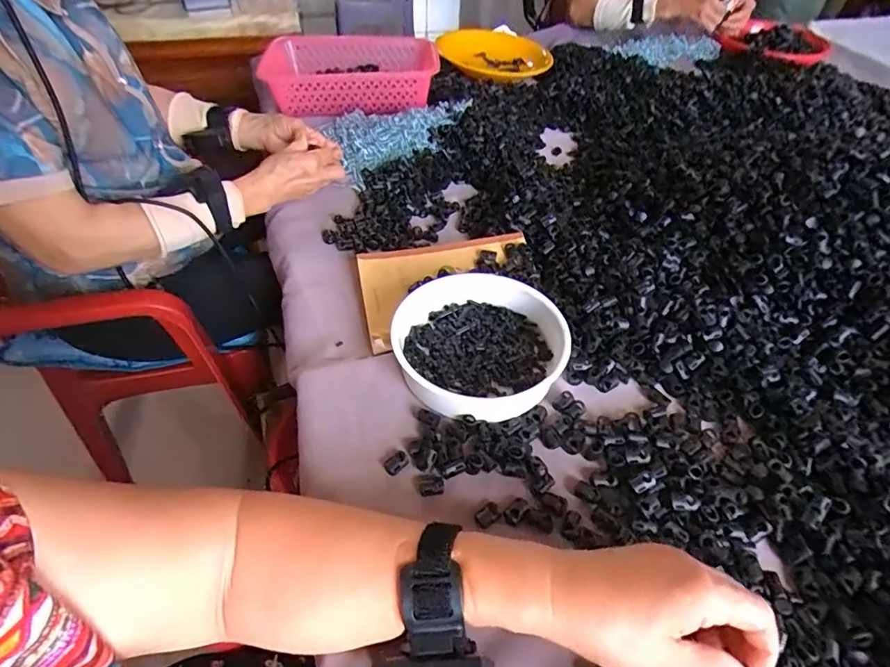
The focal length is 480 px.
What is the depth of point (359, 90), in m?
0.837
